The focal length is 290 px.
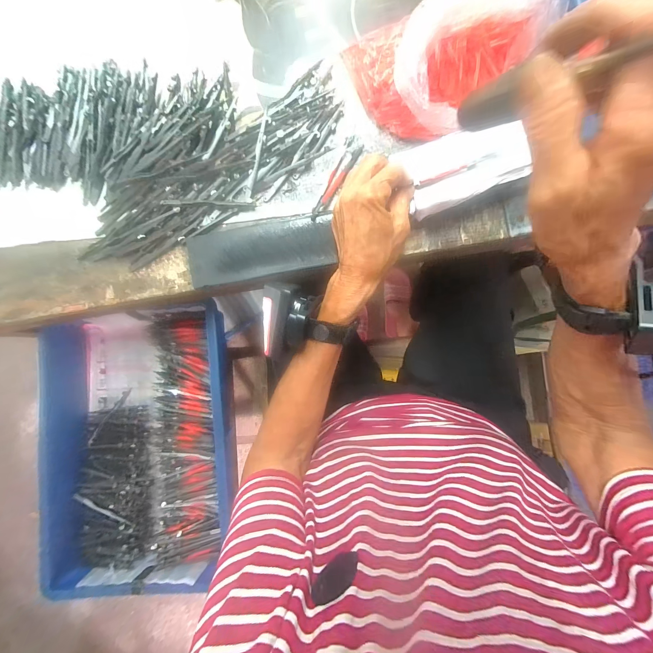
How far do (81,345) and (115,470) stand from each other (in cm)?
22.0

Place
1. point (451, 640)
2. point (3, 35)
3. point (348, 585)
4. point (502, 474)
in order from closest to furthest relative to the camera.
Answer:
point (451, 640) → point (348, 585) → point (502, 474) → point (3, 35)

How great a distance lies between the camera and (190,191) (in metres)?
0.332

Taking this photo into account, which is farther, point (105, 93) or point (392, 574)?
point (105, 93)

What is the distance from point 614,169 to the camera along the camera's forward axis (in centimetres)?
12.3

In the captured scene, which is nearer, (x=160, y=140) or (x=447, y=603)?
(x=447, y=603)

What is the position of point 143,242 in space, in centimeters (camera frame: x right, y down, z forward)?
(-21.4, -9.8, 33.5)

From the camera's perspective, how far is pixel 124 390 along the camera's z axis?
0.501 metres

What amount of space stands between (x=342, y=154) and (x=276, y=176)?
0.081 metres

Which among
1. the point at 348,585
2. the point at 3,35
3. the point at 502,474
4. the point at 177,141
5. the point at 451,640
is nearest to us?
the point at 451,640

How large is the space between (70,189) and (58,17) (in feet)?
0.762

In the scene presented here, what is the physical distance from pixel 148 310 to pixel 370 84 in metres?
0.422

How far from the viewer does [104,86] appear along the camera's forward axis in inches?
13.21

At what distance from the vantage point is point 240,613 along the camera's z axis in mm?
172

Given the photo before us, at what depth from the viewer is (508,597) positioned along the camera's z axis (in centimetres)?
16.7

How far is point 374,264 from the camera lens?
9.54 inches

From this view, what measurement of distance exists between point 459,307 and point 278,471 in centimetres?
34.8

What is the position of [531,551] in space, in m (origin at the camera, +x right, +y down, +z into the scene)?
(0.142, 0.156, 0.199)

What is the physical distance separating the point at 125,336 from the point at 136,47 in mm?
408

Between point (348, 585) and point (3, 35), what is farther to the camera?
point (3, 35)

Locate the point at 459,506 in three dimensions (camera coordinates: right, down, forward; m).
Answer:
(0.106, 0.144, 0.230)

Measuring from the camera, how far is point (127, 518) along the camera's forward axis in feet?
1.490

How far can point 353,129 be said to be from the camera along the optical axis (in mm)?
339
